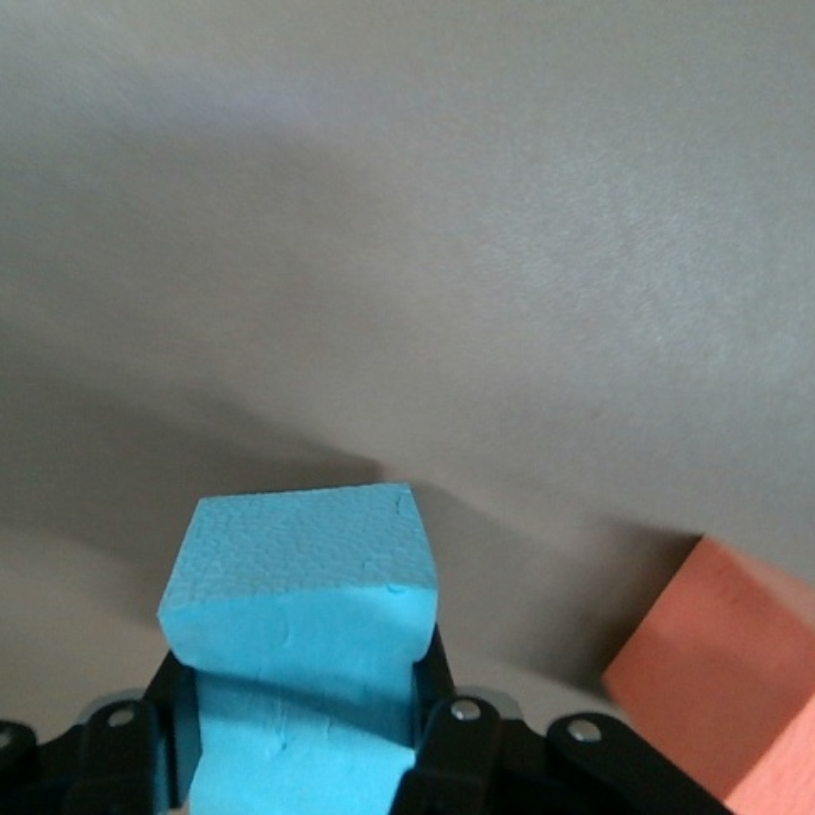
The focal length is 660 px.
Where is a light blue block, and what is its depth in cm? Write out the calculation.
Location: (299, 603)
Opposite edges: (174, 649), (425, 649)
Span in pixels = 425 − 174 = 251 px
Actual span ≈ 5.1 cm
Distance = focal length × actual span ÷ span in pixels = 660 × 5.1 ÷ 251 = 13.4 cm
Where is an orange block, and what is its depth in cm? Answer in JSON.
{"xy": [754, 678], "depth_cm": 16.4}
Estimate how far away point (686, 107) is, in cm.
16.8
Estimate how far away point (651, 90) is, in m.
0.167
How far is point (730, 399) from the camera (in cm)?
19.1
